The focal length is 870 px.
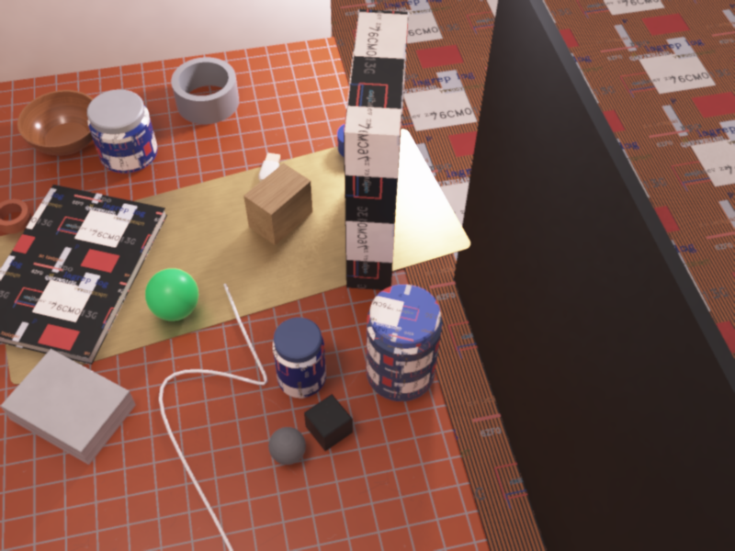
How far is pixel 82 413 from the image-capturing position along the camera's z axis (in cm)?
99.9

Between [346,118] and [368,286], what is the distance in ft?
0.93

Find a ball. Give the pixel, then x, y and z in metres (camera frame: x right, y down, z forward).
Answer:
(287,445), at (-0.091, 0.192, 0.977)

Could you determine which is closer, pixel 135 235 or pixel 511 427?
pixel 135 235

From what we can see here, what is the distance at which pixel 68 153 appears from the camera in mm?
1261

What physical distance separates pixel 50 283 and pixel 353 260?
39.9 centimetres

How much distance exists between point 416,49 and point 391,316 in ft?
6.03

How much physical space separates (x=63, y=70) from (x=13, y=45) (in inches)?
3.57

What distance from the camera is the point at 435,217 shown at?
122.2cm

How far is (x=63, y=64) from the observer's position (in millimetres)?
1476

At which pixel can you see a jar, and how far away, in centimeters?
(402,342), 94.5 centimeters

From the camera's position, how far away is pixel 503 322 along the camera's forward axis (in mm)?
1778

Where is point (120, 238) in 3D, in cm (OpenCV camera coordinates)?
(-33.5, -5.0, 117.4)

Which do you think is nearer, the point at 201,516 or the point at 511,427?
the point at 201,516

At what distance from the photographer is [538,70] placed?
134.6 centimetres

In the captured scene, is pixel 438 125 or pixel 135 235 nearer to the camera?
pixel 135 235

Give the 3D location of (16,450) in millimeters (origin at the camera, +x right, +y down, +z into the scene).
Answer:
(-410, 205, 1014)

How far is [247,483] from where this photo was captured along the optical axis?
99.3cm

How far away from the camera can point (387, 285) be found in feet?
3.73
